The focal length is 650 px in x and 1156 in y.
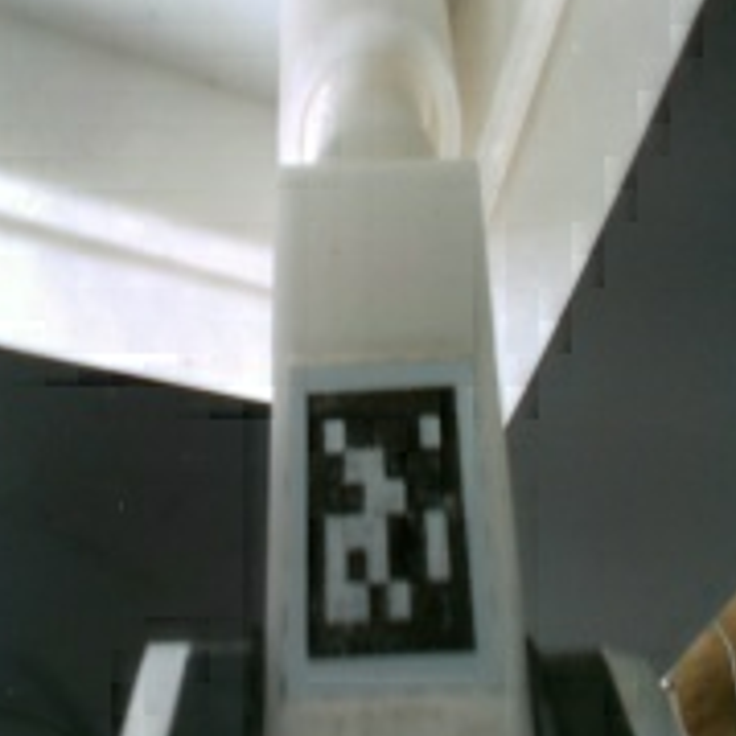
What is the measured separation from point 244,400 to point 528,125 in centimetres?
10.7

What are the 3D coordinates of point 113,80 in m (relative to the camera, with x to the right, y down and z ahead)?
(-0.052, -0.033, 0.132)

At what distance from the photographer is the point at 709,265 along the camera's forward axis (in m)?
0.179

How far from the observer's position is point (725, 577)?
0.865 ft

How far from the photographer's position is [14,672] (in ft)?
0.886

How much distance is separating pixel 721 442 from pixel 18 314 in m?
0.209

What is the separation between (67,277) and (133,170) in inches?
0.70

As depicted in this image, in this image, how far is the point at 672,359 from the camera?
0.197 meters

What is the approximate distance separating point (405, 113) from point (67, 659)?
234 millimetres

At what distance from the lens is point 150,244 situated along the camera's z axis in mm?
124

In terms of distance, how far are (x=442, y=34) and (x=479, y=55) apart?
2.0 cm

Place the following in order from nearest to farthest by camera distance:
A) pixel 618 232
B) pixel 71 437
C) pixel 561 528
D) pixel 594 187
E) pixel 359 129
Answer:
pixel 359 129
pixel 594 187
pixel 618 232
pixel 71 437
pixel 561 528

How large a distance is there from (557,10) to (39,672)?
0.848 ft

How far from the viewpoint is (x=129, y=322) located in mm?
133

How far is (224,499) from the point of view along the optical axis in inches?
8.63

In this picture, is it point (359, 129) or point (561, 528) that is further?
point (561, 528)

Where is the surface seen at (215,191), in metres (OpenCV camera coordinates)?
(-0.030, -0.020, 0.129)

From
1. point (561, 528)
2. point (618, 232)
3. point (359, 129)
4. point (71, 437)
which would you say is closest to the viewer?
point (359, 129)

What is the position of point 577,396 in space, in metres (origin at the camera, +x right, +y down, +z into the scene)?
(0.065, 0.005, 0.203)

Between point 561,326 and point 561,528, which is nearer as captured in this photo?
point 561,326

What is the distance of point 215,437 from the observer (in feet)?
0.666

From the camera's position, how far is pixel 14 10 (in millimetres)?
130
